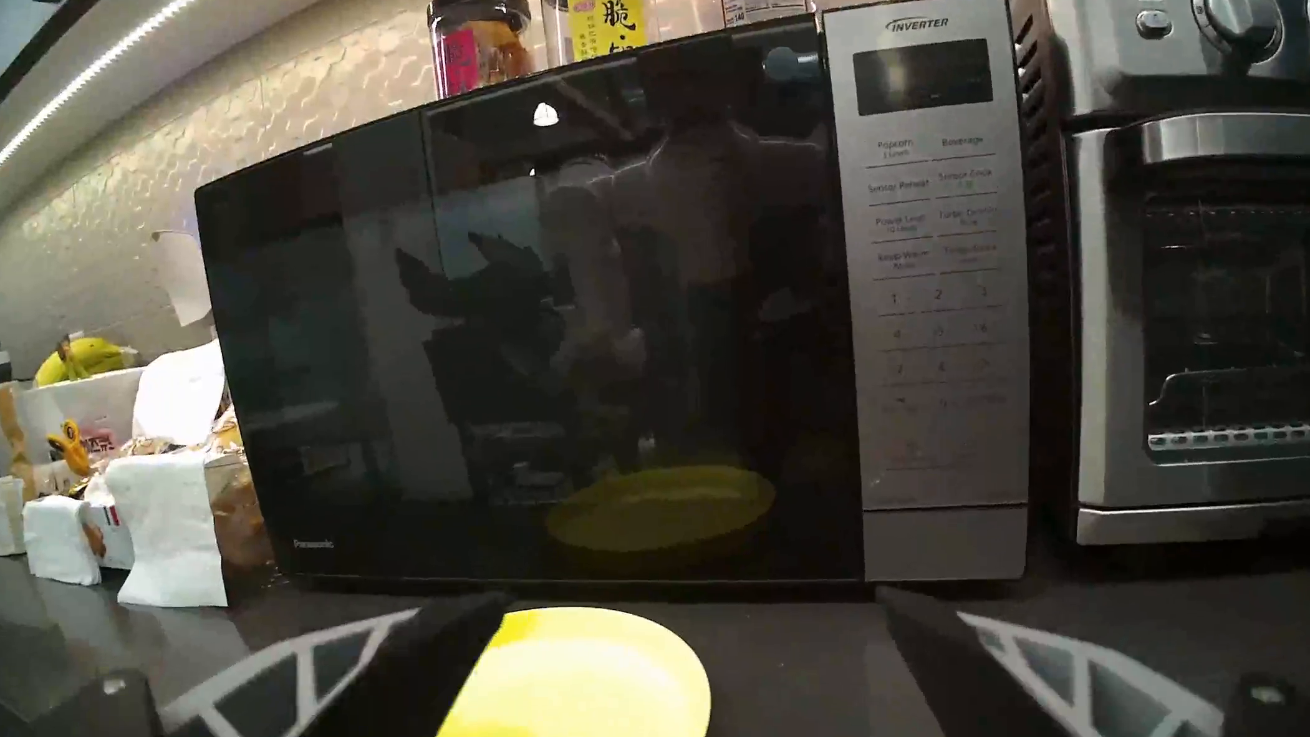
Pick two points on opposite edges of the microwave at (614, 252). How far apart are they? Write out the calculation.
Physical size ≈ 28.4 cm
Edge pixels: (598, 59), (643, 580)
Apparent size = √((643 - 598)² + (580 - 59)²) = 523 px
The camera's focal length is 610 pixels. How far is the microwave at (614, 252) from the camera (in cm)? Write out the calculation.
Distance from the camera = focal length · physical size / apparent size = 610 · 28.4 / 523 = 33.1 cm
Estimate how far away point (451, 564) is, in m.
0.394
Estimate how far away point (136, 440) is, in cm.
53.4
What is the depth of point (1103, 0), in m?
0.233
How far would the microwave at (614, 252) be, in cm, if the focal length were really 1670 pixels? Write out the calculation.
Distance from the camera = focal length · physical size / apparent size = 1670 · 28.4 / 523 = 90.7 cm
